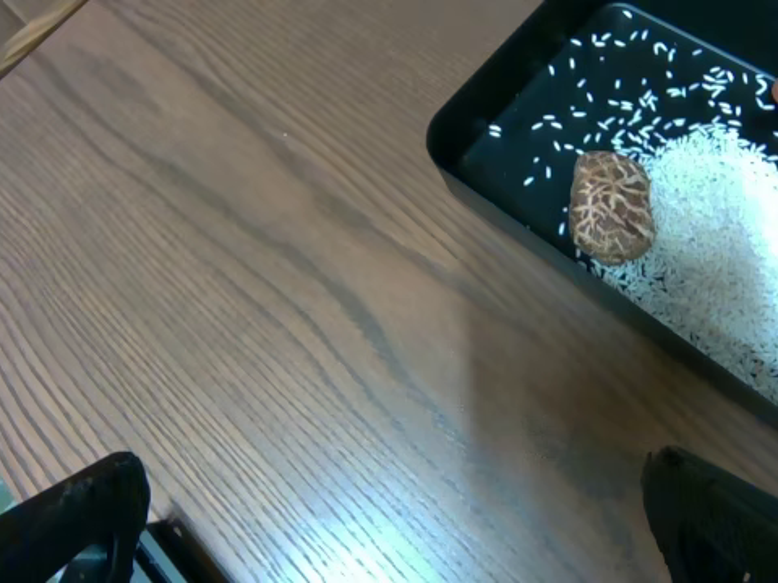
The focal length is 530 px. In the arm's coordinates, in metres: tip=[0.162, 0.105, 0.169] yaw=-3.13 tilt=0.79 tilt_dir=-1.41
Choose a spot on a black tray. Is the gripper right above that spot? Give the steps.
Black tray: pixel (757, 34)
Going straight down, the gripper lands at: (445, 471)
Offset right in the image ≈ 0.178 m
Offset up in the image ≈ 0.229 m
Image right, in the arm's axes = (cos(yaw), sin(yaw)) = (cos(-3.13), sin(-3.13)) = (-1.000, -0.012)
Image up, in the arm's axes = (-sin(yaw), cos(yaw)) = (0.012, -1.000)
Move = offset right × image right + offset up × image up = 0.178 × (-1.000, -0.012) + 0.229 × (0.012, -1.000) = (-0.175, -0.231) m
Target = tip + move = (0.162, 0.105) + (-0.175, -0.231) = (-0.013, -0.126) m
Distance to move = √((-0.175)² + (-0.231)²) = 0.290 m
Lined up (within 0.02 m)? 0.290 ≥ 0.02, so no
